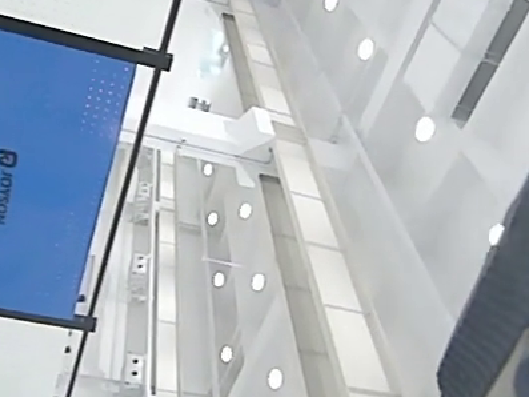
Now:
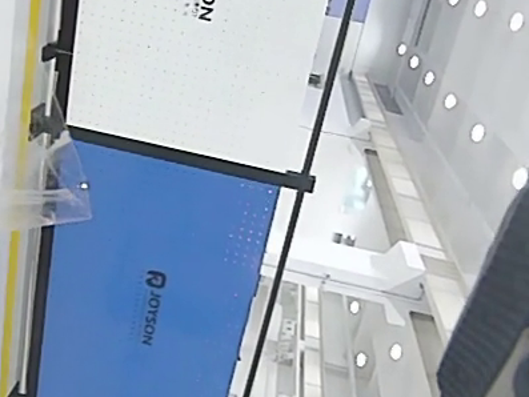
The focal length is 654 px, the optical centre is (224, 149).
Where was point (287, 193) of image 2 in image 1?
[144, 69]
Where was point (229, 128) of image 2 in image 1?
out of view
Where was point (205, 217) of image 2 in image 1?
[58, 91]
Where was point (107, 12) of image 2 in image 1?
out of view
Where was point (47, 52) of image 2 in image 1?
out of view
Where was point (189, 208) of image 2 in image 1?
[41, 80]
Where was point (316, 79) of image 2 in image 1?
out of view
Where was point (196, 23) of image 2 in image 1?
out of view
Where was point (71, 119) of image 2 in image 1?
out of view
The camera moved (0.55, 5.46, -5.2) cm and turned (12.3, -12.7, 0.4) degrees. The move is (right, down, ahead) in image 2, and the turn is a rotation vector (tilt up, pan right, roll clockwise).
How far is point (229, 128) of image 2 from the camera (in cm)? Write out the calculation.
In image 1: out of view, so can't triangulate
Depth by eye ≈ 261.0 cm
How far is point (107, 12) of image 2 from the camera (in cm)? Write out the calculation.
In image 1: out of view, so can't triangulate
Depth by eye ≈ 252.8 cm
